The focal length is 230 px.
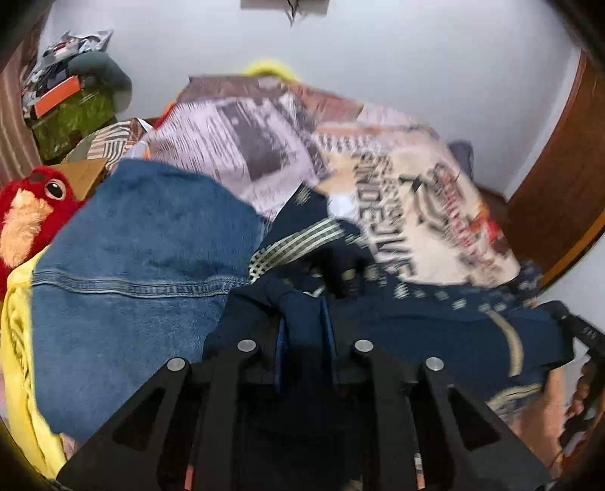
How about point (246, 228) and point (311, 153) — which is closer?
point (246, 228)

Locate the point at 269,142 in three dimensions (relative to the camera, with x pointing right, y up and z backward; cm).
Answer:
(-5.6, 16.5, -34.9)

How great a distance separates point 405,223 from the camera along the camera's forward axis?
0.317 metres

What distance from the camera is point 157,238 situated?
15.0 cm

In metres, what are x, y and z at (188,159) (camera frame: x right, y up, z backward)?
(-0.162, 0.119, -0.284)

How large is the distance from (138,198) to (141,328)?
108mm

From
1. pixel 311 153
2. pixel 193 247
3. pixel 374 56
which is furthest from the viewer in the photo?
pixel 374 56

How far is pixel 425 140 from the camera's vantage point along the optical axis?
42.5 centimetres

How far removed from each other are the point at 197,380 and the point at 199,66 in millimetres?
1351

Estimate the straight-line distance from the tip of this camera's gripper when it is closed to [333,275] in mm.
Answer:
27

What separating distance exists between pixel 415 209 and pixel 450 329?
24.0cm

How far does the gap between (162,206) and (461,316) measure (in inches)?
10.36

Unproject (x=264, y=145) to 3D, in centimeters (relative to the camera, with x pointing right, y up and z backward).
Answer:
(-6.2, 15.7, -34.4)

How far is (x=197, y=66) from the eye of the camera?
850mm

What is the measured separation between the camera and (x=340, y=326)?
8.9 cm

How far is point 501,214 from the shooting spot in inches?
55.11

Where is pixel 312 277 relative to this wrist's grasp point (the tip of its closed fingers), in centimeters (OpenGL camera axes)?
(0.6, 1.3, -1.8)

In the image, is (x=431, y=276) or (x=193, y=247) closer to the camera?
(x=193, y=247)

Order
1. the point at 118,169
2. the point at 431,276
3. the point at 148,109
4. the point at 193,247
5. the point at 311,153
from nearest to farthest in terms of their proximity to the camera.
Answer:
the point at 193,247, the point at 118,169, the point at 431,276, the point at 311,153, the point at 148,109

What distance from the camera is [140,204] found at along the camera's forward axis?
158 mm

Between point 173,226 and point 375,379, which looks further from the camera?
point 173,226

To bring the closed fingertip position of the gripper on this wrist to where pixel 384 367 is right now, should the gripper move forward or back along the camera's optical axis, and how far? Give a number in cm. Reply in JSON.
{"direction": "back", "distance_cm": 6.4}

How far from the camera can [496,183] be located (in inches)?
55.91

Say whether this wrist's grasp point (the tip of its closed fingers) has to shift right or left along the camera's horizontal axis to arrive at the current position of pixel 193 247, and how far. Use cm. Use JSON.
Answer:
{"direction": "left", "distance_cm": 7.5}

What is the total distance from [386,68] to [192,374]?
135.0 centimetres

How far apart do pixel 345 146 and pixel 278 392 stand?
0.427 m

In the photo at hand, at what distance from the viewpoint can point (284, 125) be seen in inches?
14.74
